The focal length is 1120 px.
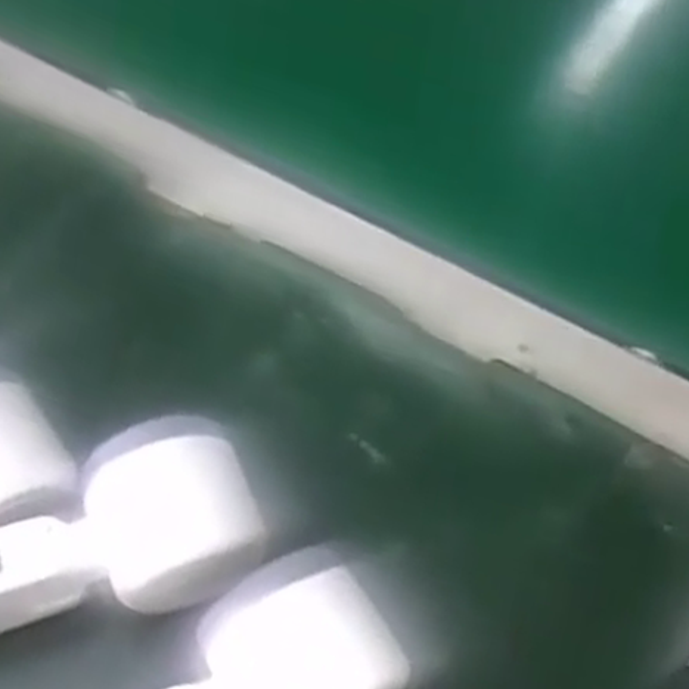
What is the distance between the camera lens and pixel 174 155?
50.9cm

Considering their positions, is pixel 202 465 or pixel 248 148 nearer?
pixel 202 465

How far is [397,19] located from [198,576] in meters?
1.148

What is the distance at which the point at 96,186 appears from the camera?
488 millimetres

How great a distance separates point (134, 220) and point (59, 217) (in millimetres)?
33

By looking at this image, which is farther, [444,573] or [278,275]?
[278,275]

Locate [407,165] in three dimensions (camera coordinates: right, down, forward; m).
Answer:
(0.084, -0.239, 1.531)

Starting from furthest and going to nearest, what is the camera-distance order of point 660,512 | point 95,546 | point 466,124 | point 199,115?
1. point 466,124
2. point 199,115
3. point 660,512
4. point 95,546

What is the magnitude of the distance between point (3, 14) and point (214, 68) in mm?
281

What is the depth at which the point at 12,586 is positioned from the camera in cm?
36.8

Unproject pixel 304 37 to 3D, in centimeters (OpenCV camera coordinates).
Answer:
(-4.9, -37.0, 138.0)

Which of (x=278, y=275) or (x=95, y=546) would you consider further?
(x=278, y=275)

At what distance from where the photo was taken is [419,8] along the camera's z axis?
1437mm

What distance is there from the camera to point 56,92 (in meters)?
0.528

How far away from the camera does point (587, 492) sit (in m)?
0.442

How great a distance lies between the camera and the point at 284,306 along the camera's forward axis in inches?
18.92

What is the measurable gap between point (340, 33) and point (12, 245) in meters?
0.988

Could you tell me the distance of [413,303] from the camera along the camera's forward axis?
48.2 centimetres

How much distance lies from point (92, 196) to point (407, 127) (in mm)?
1029

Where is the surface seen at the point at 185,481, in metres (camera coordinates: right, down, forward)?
(-0.056, 0.048, 0.388)

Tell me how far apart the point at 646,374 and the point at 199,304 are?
0.631ft

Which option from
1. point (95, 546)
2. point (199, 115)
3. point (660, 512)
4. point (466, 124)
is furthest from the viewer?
point (466, 124)

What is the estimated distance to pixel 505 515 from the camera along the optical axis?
0.432 meters
